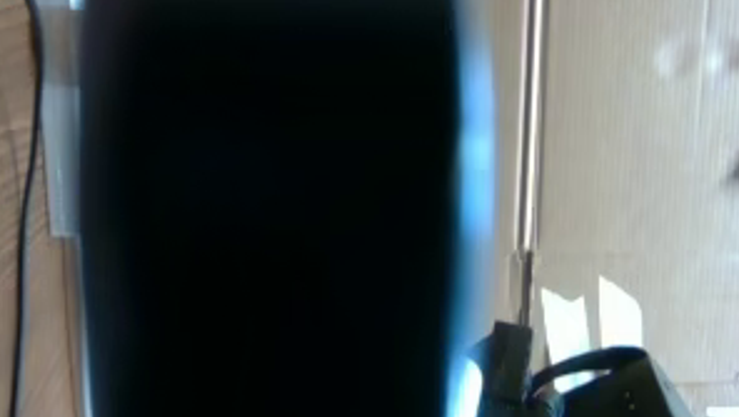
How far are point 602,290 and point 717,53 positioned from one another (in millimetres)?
314

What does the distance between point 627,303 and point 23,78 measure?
0.817 metres

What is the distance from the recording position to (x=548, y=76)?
3.172ft

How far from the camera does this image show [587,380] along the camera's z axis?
0.280 metres

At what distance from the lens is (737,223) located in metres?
1.047

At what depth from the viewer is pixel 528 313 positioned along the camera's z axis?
3.416 feet

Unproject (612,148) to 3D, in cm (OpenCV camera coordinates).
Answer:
(28.6, -7.4, 100.1)

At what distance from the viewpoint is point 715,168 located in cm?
102.4

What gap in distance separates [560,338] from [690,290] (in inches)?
6.73

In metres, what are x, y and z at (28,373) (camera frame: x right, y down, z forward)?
(-0.205, 0.099, 0.477)

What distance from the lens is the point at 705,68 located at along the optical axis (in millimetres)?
988

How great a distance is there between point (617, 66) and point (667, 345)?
0.363m

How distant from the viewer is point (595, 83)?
0.977 metres

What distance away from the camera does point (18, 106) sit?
0.452 m

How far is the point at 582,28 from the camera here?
3.141 ft

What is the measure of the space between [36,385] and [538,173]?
664mm

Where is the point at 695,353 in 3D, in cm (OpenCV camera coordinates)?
(40.5, 17.9, 108.7)
